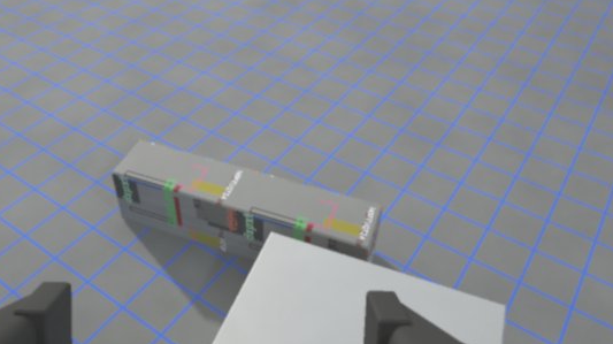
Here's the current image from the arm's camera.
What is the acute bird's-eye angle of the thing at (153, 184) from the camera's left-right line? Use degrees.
19
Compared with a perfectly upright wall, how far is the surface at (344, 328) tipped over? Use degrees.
90
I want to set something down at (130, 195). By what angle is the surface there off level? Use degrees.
90
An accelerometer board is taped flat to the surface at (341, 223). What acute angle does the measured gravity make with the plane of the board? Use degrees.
90
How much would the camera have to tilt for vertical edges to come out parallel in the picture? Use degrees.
44
